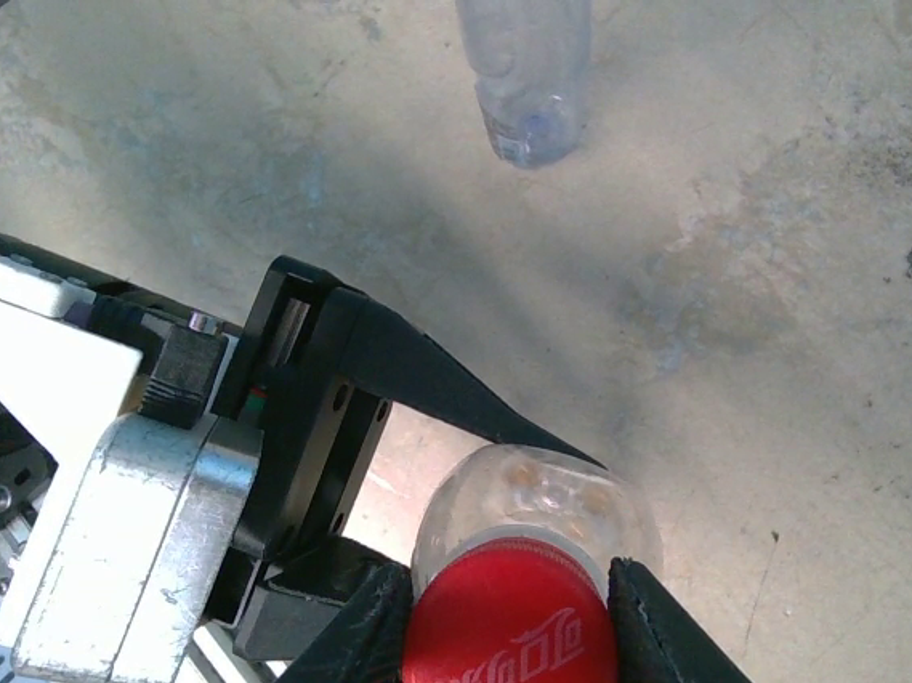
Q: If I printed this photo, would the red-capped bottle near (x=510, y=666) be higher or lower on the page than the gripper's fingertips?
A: lower
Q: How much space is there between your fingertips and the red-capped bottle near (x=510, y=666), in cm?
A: 1.4 cm
